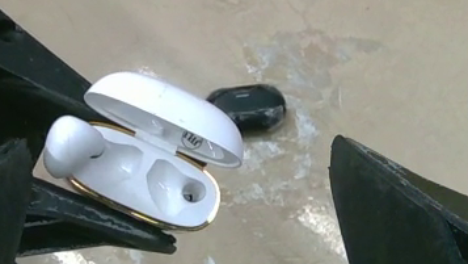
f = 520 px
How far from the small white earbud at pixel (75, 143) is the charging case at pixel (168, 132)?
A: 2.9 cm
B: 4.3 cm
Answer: A
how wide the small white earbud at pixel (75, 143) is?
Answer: 1.7 cm
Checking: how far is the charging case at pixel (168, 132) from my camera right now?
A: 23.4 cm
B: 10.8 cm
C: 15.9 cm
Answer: C
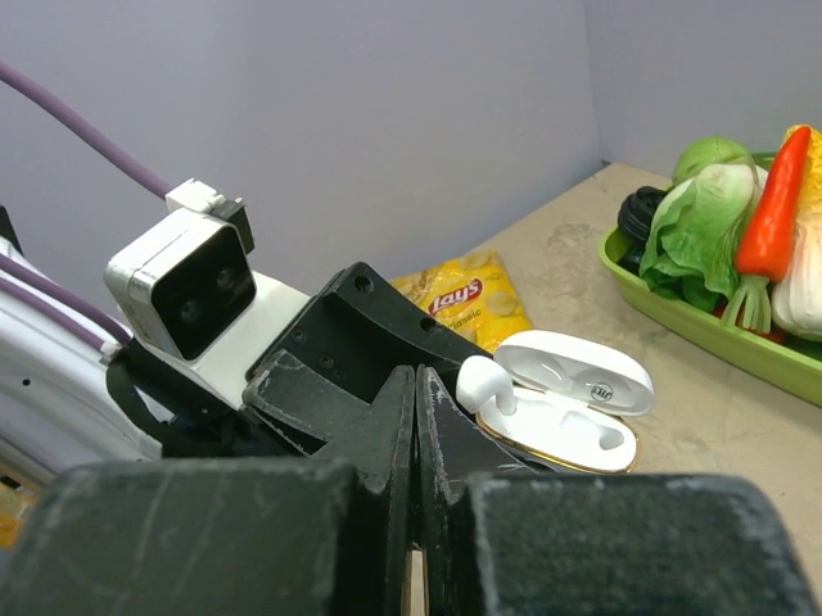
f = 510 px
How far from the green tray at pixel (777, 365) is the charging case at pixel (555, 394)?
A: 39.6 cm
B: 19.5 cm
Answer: A
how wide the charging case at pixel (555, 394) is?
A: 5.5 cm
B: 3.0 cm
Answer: A
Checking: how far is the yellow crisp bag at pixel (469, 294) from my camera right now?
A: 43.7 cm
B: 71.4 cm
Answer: B
